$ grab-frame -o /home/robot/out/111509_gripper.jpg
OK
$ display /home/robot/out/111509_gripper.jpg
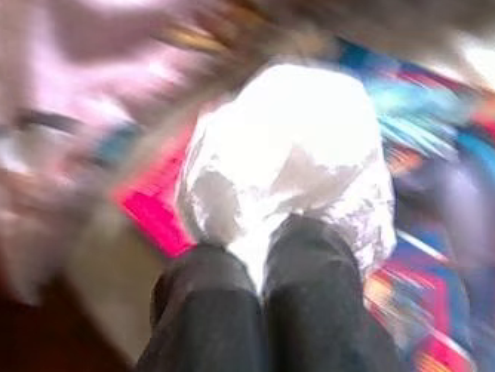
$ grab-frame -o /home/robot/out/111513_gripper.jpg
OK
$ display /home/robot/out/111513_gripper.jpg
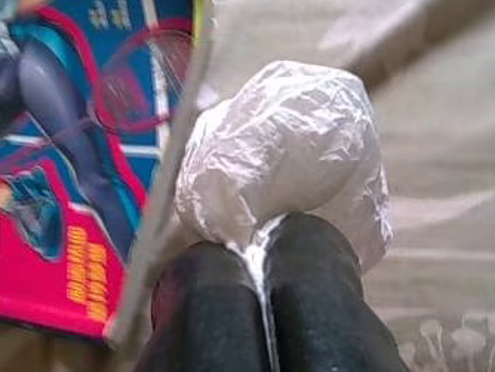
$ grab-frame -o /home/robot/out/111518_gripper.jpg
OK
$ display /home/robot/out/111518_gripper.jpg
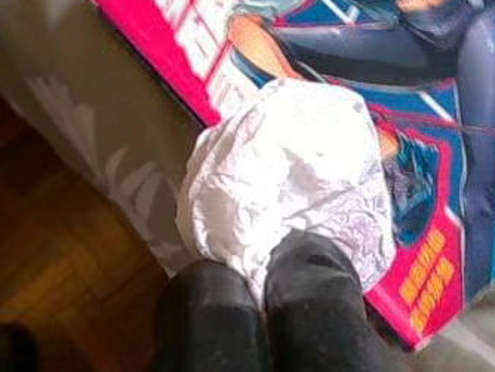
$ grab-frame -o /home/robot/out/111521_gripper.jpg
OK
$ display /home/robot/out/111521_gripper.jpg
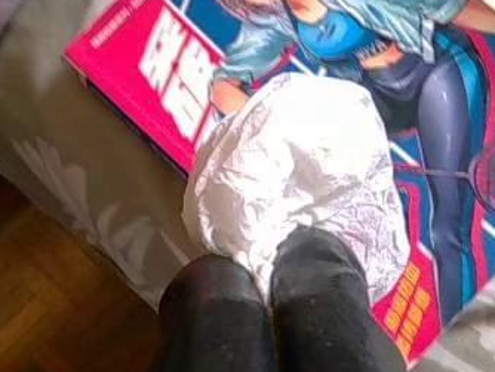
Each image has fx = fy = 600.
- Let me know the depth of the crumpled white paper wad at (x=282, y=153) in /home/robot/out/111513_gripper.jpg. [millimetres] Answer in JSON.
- {"result_mm": 102}
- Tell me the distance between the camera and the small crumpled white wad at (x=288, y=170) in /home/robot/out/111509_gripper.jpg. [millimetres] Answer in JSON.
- {"result_mm": 96}
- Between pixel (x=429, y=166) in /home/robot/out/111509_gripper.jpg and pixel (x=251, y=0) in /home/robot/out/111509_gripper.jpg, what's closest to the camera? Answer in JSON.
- {"result": "pixel (x=429, y=166) in /home/robot/out/111509_gripper.jpg"}
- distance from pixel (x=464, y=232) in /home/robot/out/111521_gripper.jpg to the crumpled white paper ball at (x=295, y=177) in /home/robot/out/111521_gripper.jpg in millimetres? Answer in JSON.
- {"result_mm": 171}
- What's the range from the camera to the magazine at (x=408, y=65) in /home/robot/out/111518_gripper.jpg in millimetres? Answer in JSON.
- {"result_mm": 232}
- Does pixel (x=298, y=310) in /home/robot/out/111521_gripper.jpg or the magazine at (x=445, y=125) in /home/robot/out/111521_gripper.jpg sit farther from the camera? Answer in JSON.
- {"result": "magazine at (x=445, y=125) in /home/robot/out/111521_gripper.jpg"}
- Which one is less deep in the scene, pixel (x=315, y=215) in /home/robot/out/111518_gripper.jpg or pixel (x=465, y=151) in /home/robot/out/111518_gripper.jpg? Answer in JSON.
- {"result": "pixel (x=315, y=215) in /home/robot/out/111518_gripper.jpg"}
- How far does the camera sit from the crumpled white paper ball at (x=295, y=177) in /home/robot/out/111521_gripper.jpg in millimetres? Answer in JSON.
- {"result_mm": 100}
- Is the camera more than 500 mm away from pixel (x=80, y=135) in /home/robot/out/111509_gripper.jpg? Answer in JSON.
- {"result": false}
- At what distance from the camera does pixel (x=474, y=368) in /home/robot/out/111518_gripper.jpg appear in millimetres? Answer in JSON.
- {"result_mm": 224}
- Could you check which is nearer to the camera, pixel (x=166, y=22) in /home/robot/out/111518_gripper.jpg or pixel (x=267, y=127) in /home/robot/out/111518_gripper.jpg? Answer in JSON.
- {"result": "pixel (x=267, y=127) in /home/robot/out/111518_gripper.jpg"}
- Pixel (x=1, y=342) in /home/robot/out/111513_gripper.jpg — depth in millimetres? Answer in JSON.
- {"result_mm": 224}
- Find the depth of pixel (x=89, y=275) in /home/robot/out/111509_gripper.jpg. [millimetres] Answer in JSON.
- {"result_mm": 290}
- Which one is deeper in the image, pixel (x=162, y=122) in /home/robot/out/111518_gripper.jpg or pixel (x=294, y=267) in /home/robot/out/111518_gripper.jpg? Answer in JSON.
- {"result": "pixel (x=162, y=122) in /home/robot/out/111518_gripper.jpg"}
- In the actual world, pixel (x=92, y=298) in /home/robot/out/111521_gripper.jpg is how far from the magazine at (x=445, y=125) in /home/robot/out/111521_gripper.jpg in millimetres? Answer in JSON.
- {"result_mm": 506}
